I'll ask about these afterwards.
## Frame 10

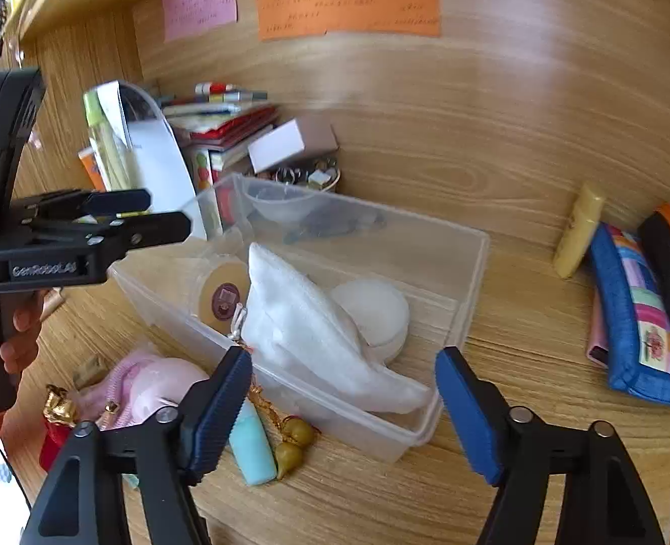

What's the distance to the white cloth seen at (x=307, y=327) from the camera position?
The camera is 135 mm from the white cloth seen at (x=307, y=327).
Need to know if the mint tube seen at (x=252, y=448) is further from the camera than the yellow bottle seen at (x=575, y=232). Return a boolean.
False
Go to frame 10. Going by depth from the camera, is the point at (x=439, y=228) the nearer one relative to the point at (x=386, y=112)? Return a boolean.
True
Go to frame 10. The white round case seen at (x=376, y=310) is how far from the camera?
Its depth is about 216 mm.
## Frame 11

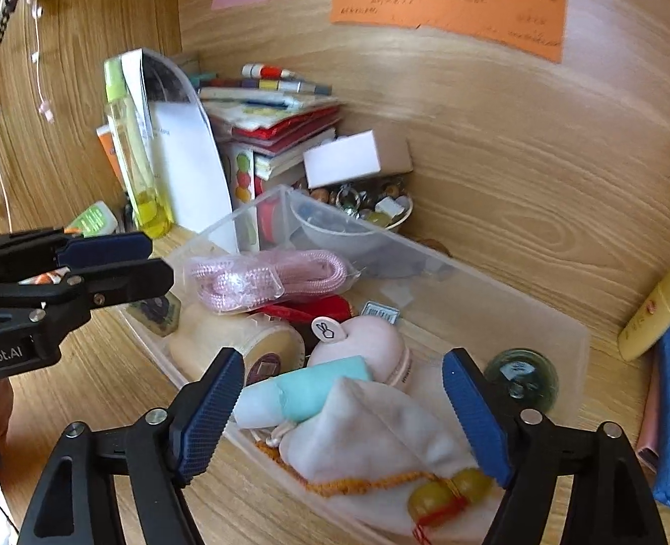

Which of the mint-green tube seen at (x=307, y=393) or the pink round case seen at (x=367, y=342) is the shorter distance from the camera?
Going with the mint-green tube.
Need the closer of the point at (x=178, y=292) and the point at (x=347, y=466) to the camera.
That would be the point at (x=347, y=466).
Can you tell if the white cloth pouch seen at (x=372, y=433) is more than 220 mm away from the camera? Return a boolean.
False
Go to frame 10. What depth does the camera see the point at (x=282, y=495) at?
153 mm or so.
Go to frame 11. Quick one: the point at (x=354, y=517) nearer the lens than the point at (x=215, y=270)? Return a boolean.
True
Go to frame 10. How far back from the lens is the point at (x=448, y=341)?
I'd estimate 221 mm.
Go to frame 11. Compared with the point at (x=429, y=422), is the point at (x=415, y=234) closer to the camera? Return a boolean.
False
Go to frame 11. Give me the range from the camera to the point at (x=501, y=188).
Around 243 mm.
